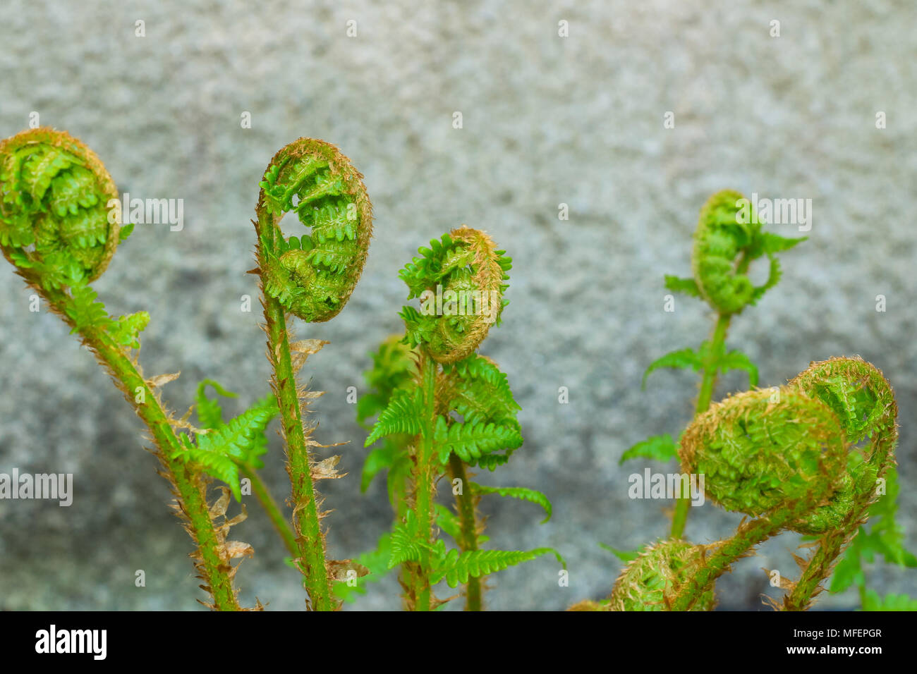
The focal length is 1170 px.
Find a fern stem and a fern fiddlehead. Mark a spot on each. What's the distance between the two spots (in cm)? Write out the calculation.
Fern stem: pixel (164, 451), depth ≈ 29.7 cm
Fern fiddlehead: pixel (309, 296), depth ≈ 29.7 cm
Difference in the image plane ≈ 5.4 cm
Depth difference = 29.7 - 29.7 = 0.0 cm
Total distance = √(difference in the image plane² + depth difference²) = √(5.4² + 0.0²) = 5.4 cm
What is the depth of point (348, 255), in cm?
29.5
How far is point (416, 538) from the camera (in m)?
0.315
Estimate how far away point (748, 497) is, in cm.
27.7
